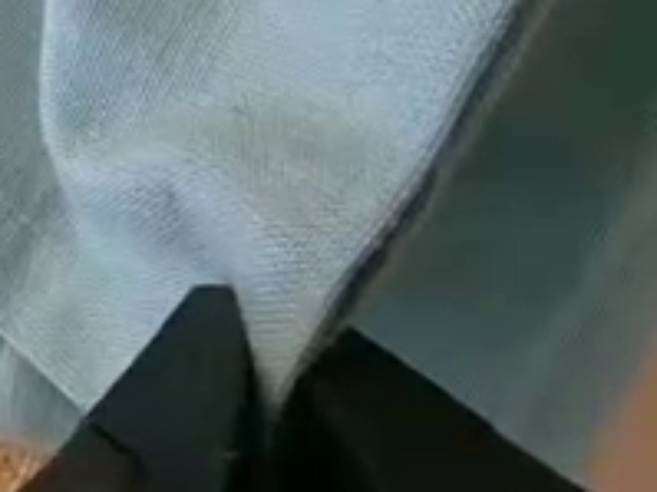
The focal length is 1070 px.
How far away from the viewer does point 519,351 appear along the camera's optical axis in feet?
0.541

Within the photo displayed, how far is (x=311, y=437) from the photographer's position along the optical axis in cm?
8.3

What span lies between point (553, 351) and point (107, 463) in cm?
10.7

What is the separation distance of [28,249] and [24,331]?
0.012 metres

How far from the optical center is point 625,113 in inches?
6.31

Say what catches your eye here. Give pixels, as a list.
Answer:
- napkin (216,269)

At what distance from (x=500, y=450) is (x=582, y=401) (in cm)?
9.6

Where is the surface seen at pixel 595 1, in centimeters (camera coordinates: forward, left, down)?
(15.7, -3.7, -3.5)

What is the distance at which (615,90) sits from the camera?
0.523ft

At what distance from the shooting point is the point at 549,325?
0.541 feet

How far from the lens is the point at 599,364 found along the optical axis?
16.7cm

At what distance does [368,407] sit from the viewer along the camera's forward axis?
0.266ft

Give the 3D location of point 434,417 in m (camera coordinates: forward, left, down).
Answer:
(0.080, -0.007, 0.012)

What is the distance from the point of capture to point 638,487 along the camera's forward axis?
0.561ft

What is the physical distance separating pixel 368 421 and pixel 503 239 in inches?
3.42
